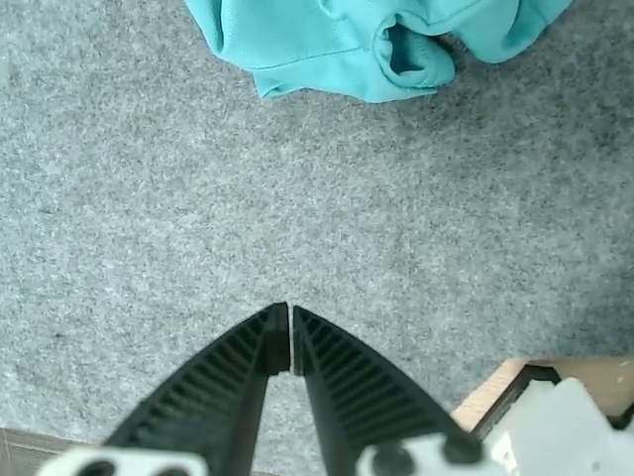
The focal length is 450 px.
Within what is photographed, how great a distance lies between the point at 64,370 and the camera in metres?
0.29

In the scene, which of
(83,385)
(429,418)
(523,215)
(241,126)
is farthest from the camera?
(83,385)

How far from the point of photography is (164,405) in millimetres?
89

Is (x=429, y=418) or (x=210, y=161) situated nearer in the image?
(x=429, y=418)

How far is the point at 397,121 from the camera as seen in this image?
8.42 inches

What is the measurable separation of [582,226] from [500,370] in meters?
0.08

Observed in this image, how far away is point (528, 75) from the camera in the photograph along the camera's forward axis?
19.8 centimetres

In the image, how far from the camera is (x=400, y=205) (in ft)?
0.73

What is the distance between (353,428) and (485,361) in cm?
16.3

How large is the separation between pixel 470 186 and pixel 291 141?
0.09 metres

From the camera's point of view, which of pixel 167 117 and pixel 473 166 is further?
pixel 167 117

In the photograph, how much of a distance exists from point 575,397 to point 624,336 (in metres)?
0.05

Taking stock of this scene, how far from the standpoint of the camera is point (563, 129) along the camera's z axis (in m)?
0.20

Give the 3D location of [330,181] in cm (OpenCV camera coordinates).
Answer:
(0.8, -2.9, 22.8)

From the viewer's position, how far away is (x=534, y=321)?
8.51 inches

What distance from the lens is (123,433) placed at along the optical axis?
8.1 cm

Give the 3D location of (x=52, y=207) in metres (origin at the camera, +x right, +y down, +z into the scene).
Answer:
(-0.159, -0.019, 0.271)

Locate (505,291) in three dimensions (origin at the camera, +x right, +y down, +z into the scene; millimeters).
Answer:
(92, 25, 217)

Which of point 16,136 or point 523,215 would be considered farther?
point 16,136

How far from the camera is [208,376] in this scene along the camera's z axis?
9.8 centimetres

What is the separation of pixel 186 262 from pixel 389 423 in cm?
19.4

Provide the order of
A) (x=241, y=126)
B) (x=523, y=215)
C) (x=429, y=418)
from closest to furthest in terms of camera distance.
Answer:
(x=429, y=418) → (x=523, y=215) → (x=241, y=126)

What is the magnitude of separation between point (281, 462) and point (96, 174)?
20.2 centimetres
